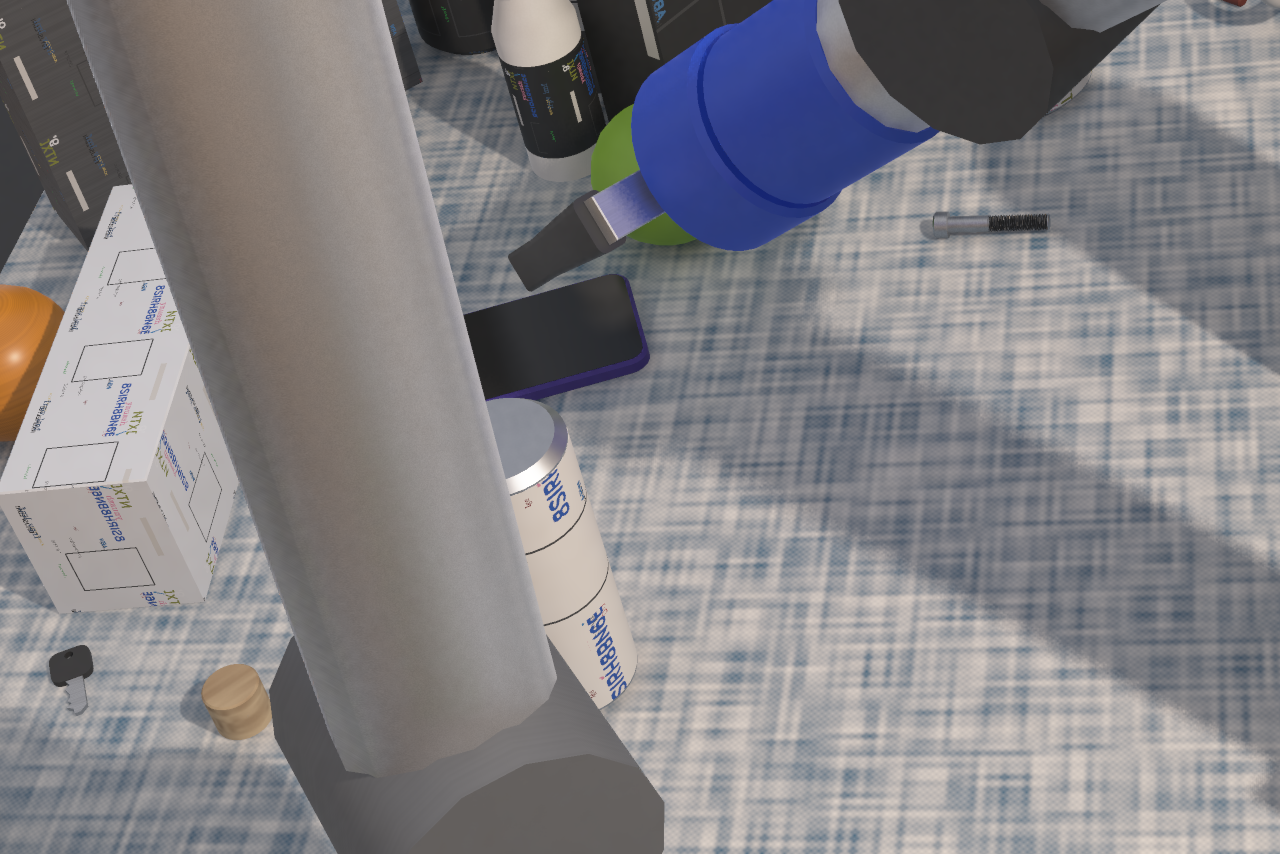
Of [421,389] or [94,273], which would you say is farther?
[94,273]

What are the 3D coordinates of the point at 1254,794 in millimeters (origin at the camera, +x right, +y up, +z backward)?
(222, -133, -874)

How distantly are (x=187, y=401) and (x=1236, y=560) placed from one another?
0.450 metres

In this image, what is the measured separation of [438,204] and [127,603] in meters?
0.286

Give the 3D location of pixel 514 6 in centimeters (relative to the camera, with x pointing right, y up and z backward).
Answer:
(-6.0, 20.2, -116.6)

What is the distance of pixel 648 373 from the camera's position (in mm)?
1109

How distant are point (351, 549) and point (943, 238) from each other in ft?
1.901

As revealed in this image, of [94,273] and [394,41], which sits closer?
[94,273]

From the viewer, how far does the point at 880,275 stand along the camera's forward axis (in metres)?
1.125

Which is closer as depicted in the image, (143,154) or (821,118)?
(143,154)

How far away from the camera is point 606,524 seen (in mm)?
1043

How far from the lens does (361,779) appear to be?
26.78 inches

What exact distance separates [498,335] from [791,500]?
0.607ft

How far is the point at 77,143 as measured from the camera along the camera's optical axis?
122.9 centimetres

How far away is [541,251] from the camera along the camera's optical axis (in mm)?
946

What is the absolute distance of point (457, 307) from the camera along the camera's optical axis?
0.606m

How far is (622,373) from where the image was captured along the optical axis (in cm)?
110.8
